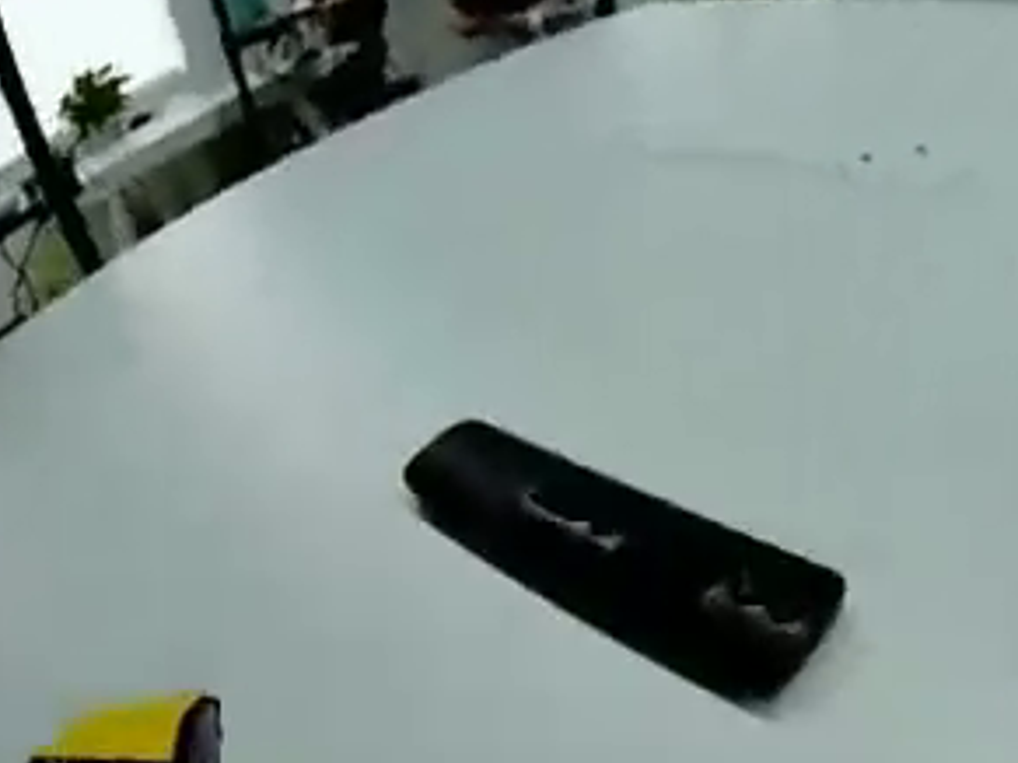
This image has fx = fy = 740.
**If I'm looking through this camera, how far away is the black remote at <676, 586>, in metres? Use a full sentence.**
The black remote at <676, 586> is at a depth of 0.182 metres.

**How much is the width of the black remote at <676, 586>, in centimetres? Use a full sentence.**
The span of the black remote at <676, 586> from edge to edge is 4.0 centimetres.

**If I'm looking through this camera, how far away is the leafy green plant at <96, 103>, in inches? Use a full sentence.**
In camera coordinates, the leafy green plant at <96, 103> has a depth of 81.8 inches.

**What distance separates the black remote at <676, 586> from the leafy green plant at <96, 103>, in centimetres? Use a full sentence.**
The estimated distance from the leafy green plant at <96, 103> to the black remote at <676, 586> is 285.3 centimetres.

